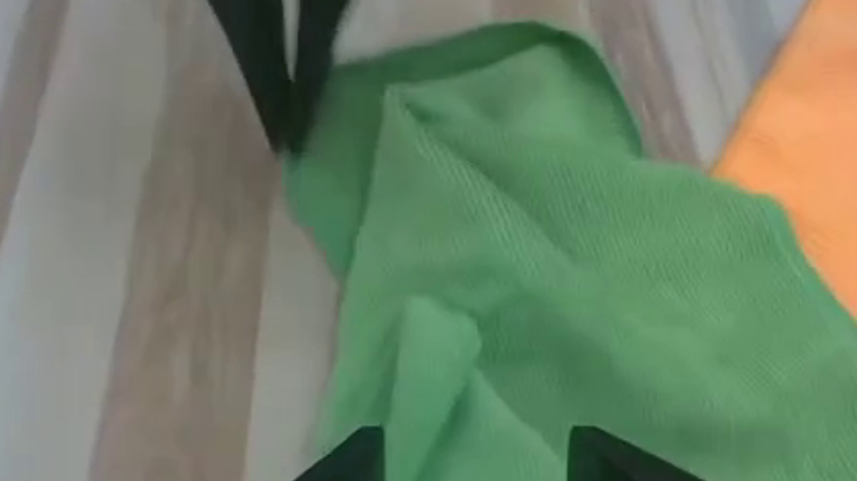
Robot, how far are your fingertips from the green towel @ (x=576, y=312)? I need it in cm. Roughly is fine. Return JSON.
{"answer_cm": 12}
